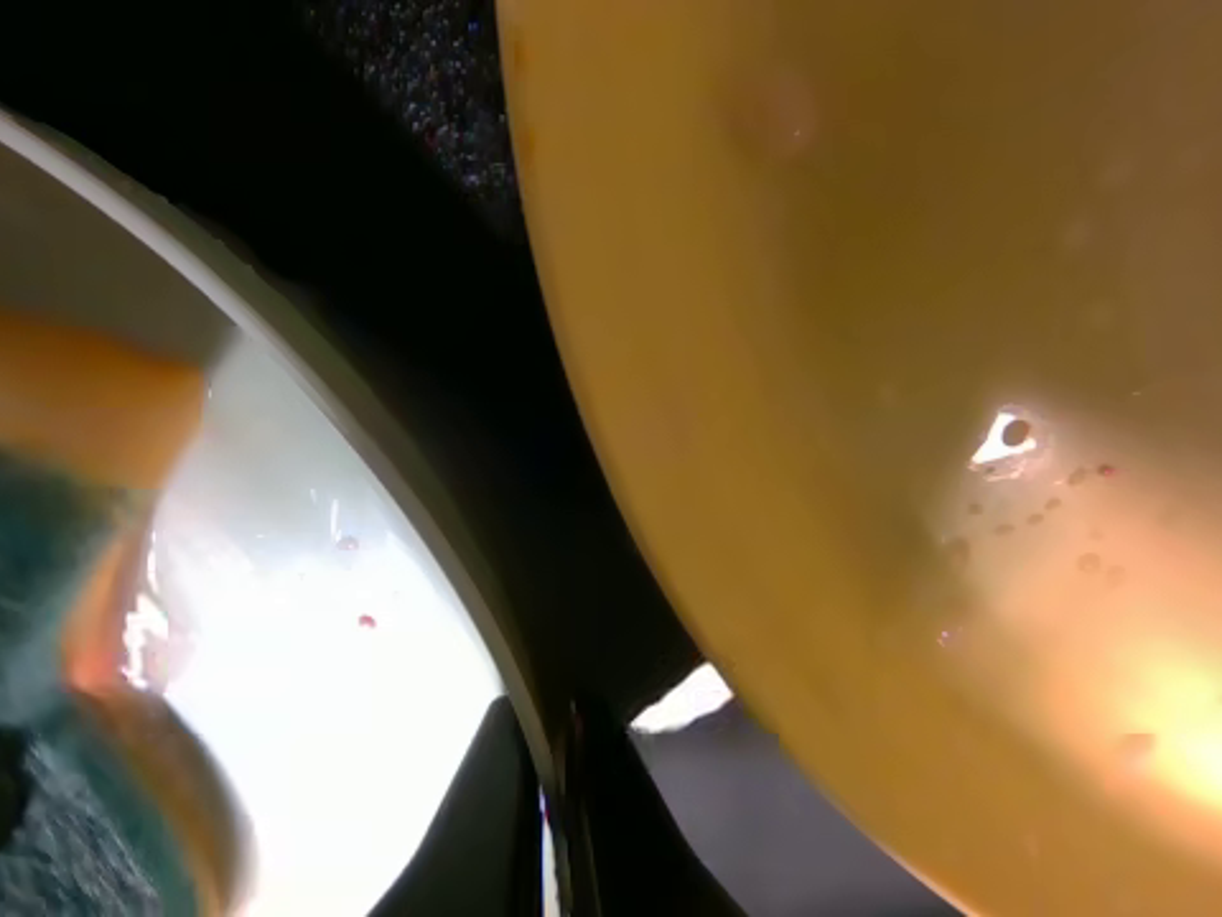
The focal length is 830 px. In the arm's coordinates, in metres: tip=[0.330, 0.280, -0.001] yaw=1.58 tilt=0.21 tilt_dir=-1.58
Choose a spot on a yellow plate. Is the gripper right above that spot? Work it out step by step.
Yellow plate: pixel (943, 383)
Going straight down, the gripper lands at: (533, 731)
Gap right in the image ≈ 0.036 m
Gap up in the image ≈ 0.046 m
Image right, in the arm's axes = (cos(yaw), sin(yaw)) = (cos(1.58), sin(1.58)) = (-0.009, 1.000)
Image up, in the arm's axes = (-sin(yaw), cos(yaw)) = (-1.000, -0.009)
Move = gap right · image right + gap up · image up = 0.036 · (-0.009, 1.000) + 0.046 · (-1.000, -0.009) = (-0.046, 0.036) m
Target = tip + move = (0.330, 0.280) + (-0.046, 0.036) = (0.284, 0.316) m
Length of the move = √((-0.046)² + 0.036²) = 0.058 m
Lined up (within 0.02 m)? 0.058 ≥ 0.02, so no
